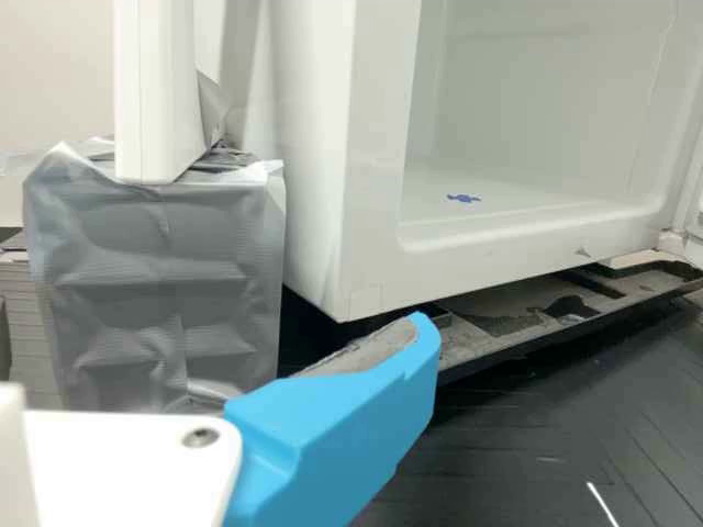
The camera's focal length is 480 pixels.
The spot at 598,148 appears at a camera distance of 34 cm.
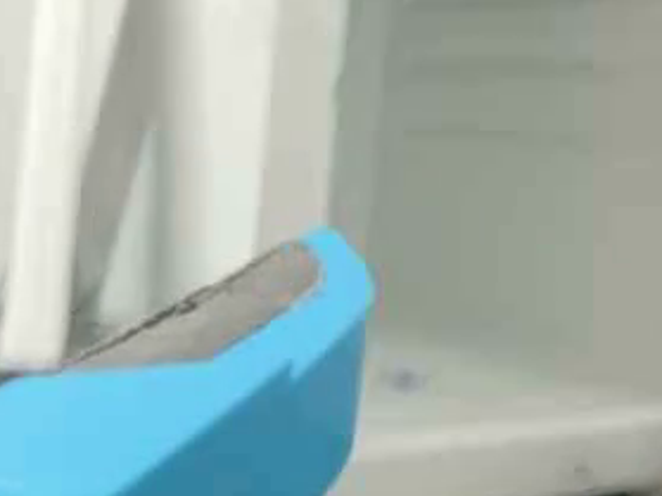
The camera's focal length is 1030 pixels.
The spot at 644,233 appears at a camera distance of 51 cm.
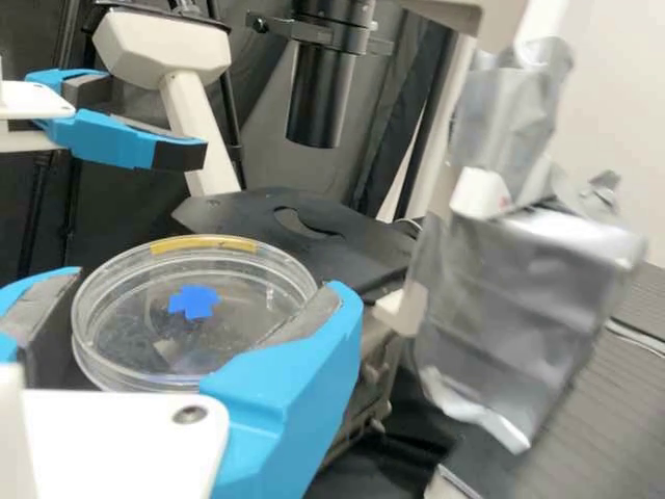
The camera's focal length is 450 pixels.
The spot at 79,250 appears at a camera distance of 105 cm.
